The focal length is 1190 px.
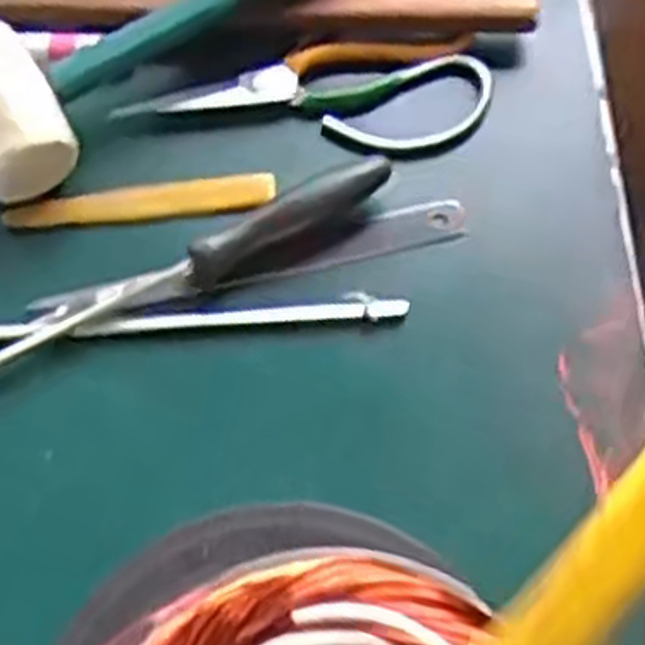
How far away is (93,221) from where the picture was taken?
22.30 inches

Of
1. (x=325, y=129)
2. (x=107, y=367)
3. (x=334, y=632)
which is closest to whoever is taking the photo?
(x=334, y=632)

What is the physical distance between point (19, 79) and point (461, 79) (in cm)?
22.0

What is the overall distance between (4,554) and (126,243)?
15.2 centimetres

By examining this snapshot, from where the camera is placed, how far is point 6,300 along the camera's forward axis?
0.552m

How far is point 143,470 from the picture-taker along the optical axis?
53.3 cm

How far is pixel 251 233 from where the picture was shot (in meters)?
0.550

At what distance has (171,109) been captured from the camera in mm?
585

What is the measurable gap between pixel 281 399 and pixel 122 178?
0.136m

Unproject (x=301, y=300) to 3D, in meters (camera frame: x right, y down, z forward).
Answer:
(-0.010, -0.010, 0.548)

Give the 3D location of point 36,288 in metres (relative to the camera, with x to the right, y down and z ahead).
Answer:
(-0.133, -0.016, 0.555)

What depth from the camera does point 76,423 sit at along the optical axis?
527mm

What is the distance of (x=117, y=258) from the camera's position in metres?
0.560

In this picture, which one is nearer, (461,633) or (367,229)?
(461,633)

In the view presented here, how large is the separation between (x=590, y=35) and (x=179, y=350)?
0.285 meters

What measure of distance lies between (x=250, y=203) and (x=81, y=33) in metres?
0.124

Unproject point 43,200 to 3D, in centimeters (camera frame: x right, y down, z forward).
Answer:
(-13.3, -5.9, 56.7)

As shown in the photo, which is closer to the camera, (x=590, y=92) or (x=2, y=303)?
(x=2, y=303)

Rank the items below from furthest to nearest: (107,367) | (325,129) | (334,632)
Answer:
1. (325,129)
2. (107,367)
3. (334,632)

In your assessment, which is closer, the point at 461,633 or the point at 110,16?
the point at 461,633

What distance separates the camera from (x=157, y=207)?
56.9 cm

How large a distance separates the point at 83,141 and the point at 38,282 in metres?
0.074

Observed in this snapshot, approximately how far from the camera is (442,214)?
575 mm
